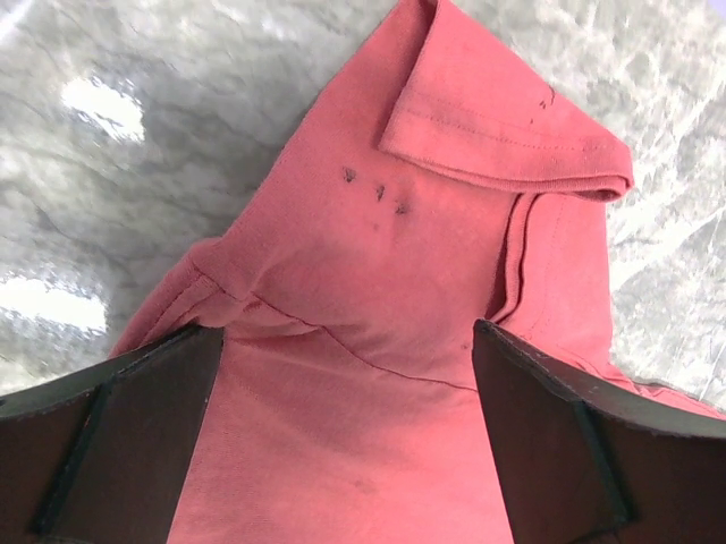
Question: Guess how far pixel 289,325 is from the lens. Roughly is fine. Answer in a sentence.
Answer: Its depth is about 6 in.

Question: farther from camera: pixel 611,86 or pixel 271,78? Answer in a sentence.
Answer: Pixel 611,86 lies farther out.

Question: How far does pixel 448,302 lie from the point of view of this shot? Roughly is fine. Answer in a sentence.
Answer: I'd estimate 7 in.

